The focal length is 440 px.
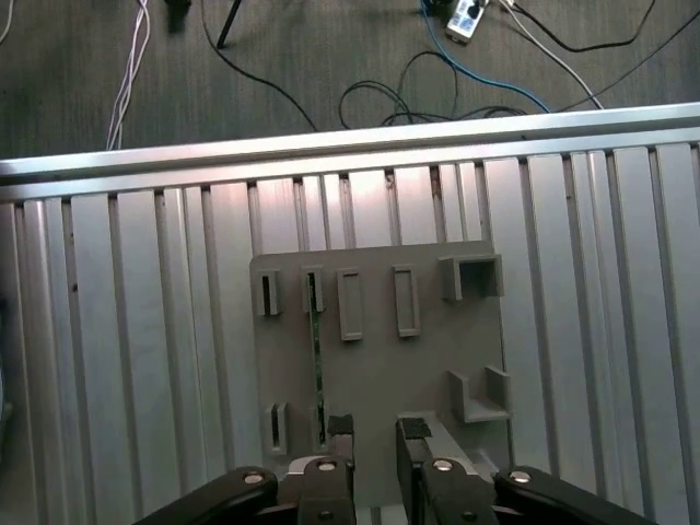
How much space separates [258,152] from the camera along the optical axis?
1.224 ft

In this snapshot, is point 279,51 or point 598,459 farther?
point 279,51

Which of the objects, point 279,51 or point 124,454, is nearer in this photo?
point 124,454

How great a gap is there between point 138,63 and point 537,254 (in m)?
1.252

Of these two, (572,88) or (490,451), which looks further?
(572,88)

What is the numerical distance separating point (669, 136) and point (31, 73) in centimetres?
151.1

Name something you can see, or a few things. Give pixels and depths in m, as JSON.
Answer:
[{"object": "gray fixture block", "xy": [376, 329], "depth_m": 0.364}]

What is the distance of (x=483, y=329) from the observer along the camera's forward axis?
0.368 meters

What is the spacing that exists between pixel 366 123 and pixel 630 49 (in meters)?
0.813

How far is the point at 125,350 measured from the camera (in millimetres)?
367

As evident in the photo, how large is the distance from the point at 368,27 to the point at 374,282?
109.8 centimetres

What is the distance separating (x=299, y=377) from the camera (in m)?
0.361

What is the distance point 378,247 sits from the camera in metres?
0.367

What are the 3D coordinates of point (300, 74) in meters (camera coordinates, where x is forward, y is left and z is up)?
(1.208, 0.134, 0.543)

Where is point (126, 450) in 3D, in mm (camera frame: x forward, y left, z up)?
(362, 187, -153)

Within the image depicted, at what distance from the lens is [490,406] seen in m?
0.344

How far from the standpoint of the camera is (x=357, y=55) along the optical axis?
1.213m

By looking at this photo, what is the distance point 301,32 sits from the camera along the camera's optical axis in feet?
3.979
